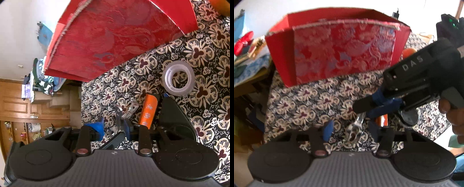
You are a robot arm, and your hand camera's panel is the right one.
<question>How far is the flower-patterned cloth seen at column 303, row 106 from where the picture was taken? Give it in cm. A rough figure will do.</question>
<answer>The camera is 19 centimeters from the flower-patterned cloth seen at column 303, row 106.</answer>
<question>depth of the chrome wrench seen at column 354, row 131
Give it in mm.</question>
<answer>About 152 millimeters.</answer>
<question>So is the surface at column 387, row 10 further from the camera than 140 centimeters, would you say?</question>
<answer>No.</answer>
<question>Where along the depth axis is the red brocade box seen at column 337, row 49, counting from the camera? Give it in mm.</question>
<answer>Roughly 176 millimeters from the viewpoint.</answer>
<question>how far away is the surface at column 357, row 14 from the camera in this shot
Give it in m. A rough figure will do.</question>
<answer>The depth is 0.28 meters.</answer>
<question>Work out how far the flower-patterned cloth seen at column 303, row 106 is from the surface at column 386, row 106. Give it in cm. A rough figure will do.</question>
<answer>It's about 15 centimeters.</answer>
